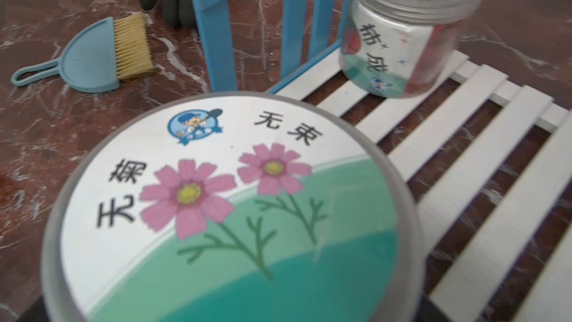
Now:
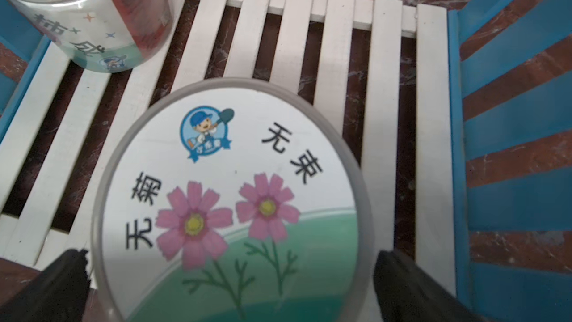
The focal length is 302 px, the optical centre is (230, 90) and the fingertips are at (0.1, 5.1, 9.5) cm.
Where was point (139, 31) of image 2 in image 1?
[417, 73]
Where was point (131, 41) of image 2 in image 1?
[408, 76]
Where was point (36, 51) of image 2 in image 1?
[320, 53]
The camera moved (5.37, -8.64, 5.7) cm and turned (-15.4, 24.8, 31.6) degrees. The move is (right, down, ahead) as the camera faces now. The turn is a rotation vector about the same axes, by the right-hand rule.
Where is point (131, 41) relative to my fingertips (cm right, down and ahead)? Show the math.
Same point in image 1: (408, 76)
Lens distortion: small
Without the rotation = (408, 76) rotated by (15.4, -24.8, -31.6) degrees = (220, -53)
Shift in y = -53 − 41 = -94 px
Pixels from centre = -53 − 90 = -143 px
Depth = (focal length × move down − pixels from centre × move ahead) ÷ shift = (302 × (-8.64) − (-143) × 5.7) ÷ (-94) = (-2609.28 − (-815.1)) ÷ (-94) = -1794.18 ÷ (-94) = 19.1 cm
Right of the camera ≈ -6.3 cm
Down from the camera ≈ -2.9 cm
From the fingertips = (right, down, depth) − fingertips = (-6.3, -2.9, 19.1) − (0.1, 5.1, 9.5) = (-6.4, -8.0, 9.6) cm
Would the fingertips close on that exact spot? no
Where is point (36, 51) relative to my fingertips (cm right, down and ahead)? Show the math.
Same point in image 1: (320, 53)
Lens distortion: small
Without the rotation = (320, 53) rotated by (15.4, -24.8, -31.6) degrees = (136, -39)
Shift in x = 136 − 36 = 100 px
Pixels from centre = 136 − 230 = -94 px
Depth = (focal length × move right − pixels from centre × move ahead) ÷ shift = (302 × 5.37 − (-94) × 5.7) ÷ 100 = (1621.74 − (-535.8)) ÷ 100 = 2157.54 ÷ 100 = 21.6 cm
Right of the camera ≈ -13.9 cm
Down from the camera ≈ -2.6 cm
From the fingertips = (right, down, depth) − fingertips = (-13.9, -2.6, 21.6) − (0.1, 5.1, 9.5) = (-14.0, -7.7, 12.1) cm
Would the fingertips close on that exact spot? no
